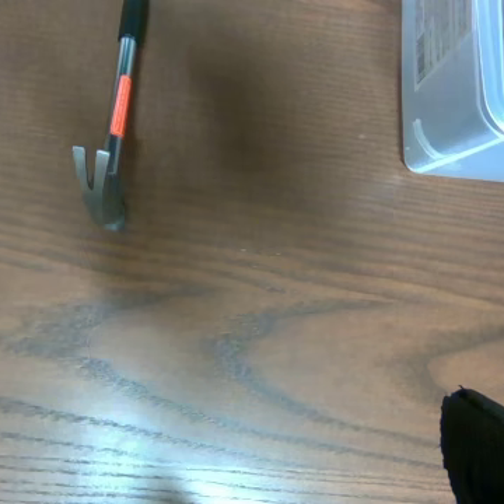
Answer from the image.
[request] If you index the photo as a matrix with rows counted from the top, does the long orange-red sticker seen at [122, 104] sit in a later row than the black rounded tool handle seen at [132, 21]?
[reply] Yes.
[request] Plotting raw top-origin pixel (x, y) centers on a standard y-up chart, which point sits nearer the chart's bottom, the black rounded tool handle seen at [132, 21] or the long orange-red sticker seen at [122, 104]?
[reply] The black rounded tool handle.
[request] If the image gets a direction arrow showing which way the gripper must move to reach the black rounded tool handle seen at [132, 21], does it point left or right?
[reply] Left.
